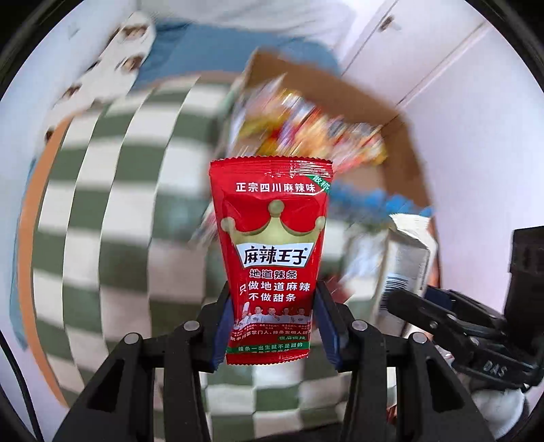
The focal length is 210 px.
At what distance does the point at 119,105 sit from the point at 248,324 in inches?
17.67

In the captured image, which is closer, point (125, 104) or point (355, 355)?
point (355, 355)

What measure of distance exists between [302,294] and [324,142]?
30.8 centimetres

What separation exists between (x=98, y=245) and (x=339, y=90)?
0.488 meters

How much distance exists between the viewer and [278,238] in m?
0.092

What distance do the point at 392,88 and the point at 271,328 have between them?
238.7 cm

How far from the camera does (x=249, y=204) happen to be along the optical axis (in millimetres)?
86

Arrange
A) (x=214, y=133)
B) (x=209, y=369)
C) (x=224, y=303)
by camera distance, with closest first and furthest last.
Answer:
(x=209, y=369), (x=224, y=303), (x=214, y=133)

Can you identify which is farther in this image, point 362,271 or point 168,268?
point 362,271

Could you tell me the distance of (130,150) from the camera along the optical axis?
0.252 m

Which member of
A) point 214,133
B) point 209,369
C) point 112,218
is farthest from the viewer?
point 214,133

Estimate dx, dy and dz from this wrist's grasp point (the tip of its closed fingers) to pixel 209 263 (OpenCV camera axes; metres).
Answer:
(-0.089, 0.010, 0.145)

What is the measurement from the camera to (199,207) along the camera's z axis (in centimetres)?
28.0

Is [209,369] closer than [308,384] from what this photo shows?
Yes

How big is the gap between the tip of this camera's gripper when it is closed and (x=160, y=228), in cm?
20.5

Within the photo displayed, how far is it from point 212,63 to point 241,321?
1.186 m

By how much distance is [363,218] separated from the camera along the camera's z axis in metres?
0.308

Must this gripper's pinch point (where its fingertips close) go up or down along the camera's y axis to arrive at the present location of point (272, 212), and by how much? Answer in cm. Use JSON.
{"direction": "up", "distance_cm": 4.2}

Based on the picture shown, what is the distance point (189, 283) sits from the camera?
0.263 meters

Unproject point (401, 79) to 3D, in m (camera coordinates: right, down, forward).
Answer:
(1.256, -1.485, 1.357)

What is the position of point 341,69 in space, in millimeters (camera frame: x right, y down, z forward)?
(610, -1457, 1401)

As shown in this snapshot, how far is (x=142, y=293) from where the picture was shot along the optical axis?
239 mm

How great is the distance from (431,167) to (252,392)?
85.91 inches

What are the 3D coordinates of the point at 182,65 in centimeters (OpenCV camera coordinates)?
(-47.2, -84.8, 74.8)

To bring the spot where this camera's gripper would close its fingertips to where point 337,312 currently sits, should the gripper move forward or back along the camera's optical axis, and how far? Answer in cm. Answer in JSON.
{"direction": "back", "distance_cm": 4.5}

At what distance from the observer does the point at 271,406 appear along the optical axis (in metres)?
0.262

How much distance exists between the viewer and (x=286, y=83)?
0.313 meters
